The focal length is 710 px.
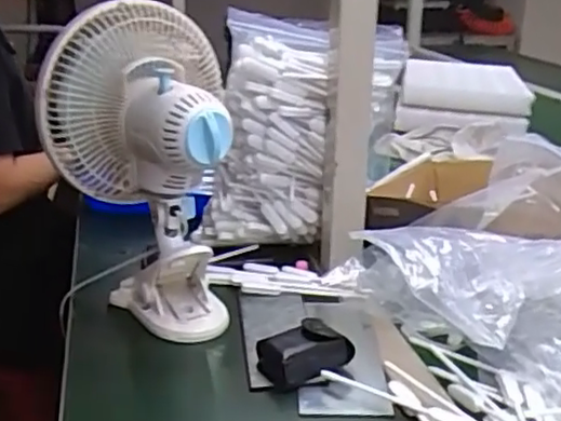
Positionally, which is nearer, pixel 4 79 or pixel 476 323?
pixel 476 323

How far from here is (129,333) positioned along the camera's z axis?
724 millimetres

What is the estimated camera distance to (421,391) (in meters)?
0.611

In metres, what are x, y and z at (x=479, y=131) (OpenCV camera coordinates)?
(0.380, -0.152, 1.359)

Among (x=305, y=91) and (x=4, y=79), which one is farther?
(x=4, y=79)

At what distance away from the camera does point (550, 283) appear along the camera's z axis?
61.9cm

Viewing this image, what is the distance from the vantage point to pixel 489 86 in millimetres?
1522

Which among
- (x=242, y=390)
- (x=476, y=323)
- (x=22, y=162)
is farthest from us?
(x=22, y=162)

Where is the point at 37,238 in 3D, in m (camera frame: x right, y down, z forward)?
(-0.366, 0.042, 1.053)

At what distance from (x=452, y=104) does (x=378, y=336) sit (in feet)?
2.887

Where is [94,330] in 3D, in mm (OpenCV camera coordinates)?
(-196, 127, 737)

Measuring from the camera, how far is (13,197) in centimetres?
105.6

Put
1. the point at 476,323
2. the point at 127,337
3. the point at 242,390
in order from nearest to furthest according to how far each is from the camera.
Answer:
the point at 476,323, the point at 242,390, the point at 127,337

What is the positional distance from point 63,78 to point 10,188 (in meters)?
0.444

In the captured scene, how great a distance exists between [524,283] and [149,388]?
34.9 cm

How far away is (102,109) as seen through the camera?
26.54 inches

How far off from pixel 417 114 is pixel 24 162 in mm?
768

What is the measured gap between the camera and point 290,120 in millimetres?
772

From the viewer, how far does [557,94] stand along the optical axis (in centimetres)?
180.5

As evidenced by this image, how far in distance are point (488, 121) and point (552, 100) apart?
491 millimetres

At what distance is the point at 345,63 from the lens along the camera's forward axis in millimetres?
790

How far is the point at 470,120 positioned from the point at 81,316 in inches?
35.75
